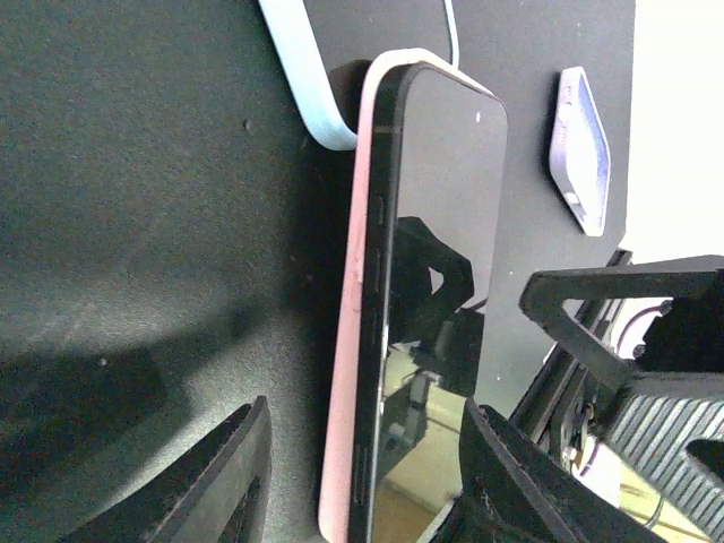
The picture puts the phone located at 441,129 at a depth of 114 mm.
Relative to the end effector, the phone located at 441,129 falls on the right.
